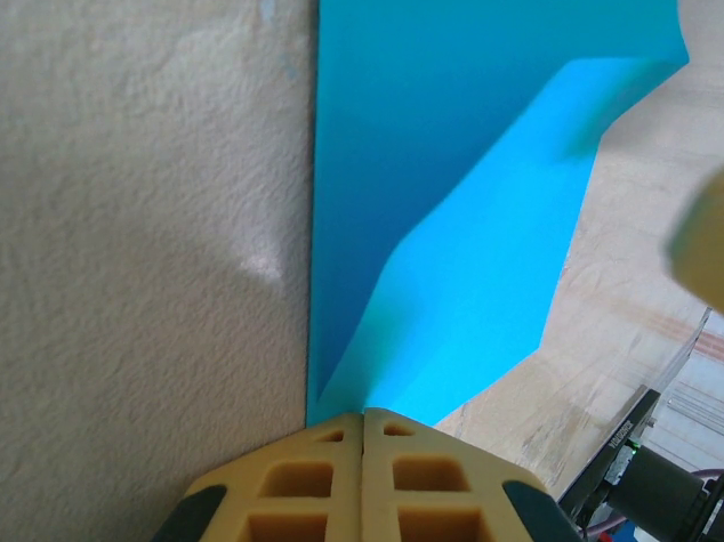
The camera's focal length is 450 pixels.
- How much distance lies between the point at <15, 148> and the point at <214, 455>, point to point, in cm?
- 5.1 cm
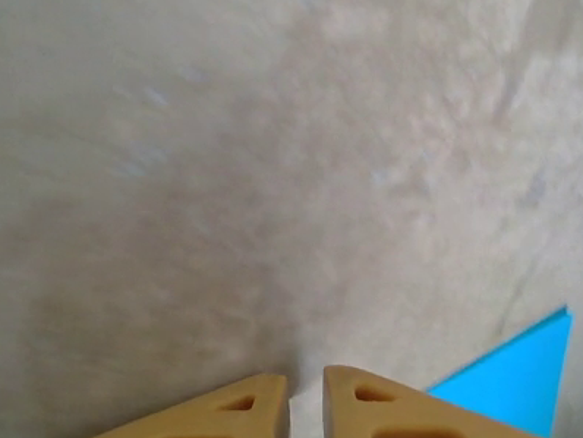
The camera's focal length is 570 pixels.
- How much distance lies between the point at <131, 103> and the point at <443, 49>, point to point, in cm?
- 5.7 cm
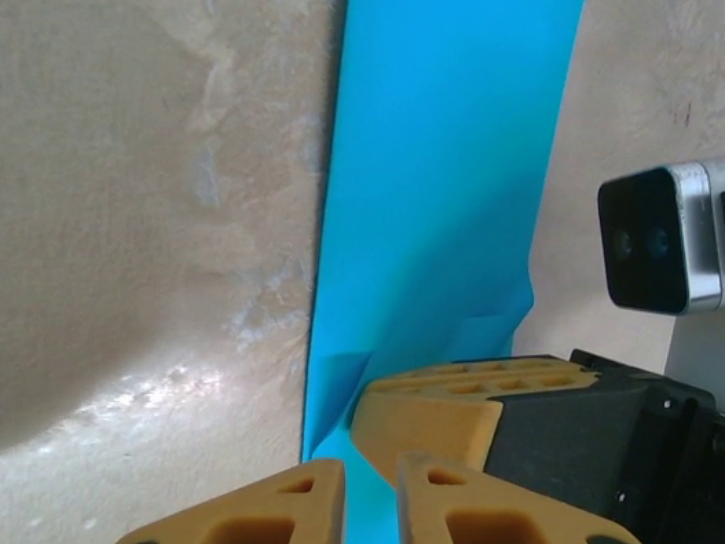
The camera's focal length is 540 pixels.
- How much distance lies between the point at <43, 455> and the point at <567, 276>, point to point, in cm?
- 19.3 cm
